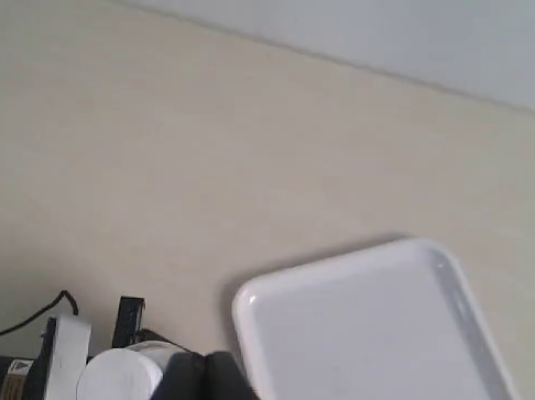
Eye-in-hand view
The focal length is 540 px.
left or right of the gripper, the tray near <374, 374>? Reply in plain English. Looks like right.
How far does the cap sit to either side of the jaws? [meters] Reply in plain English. 0.039 m left, more or less.
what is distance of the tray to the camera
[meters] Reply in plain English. That's 0.453 m.
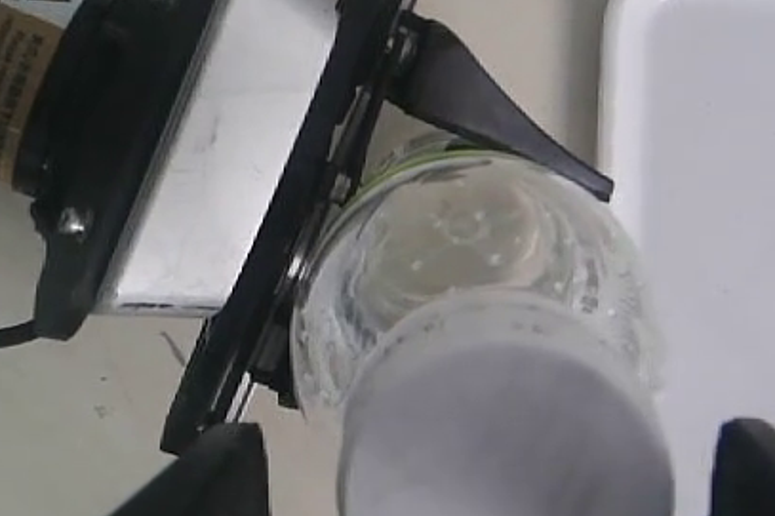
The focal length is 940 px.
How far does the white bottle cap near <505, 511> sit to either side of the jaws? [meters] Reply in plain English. 0.001 m right, more or less.
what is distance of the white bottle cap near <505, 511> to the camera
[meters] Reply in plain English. That's 0.107 m.
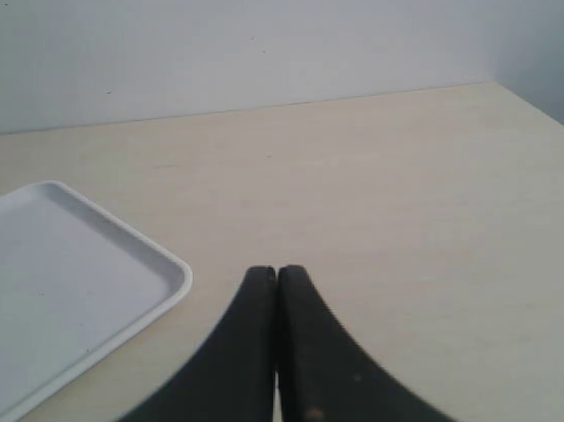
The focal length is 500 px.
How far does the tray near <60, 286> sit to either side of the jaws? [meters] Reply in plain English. 0.168 m left, more or less.
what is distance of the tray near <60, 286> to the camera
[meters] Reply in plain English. That's 0.407 m.
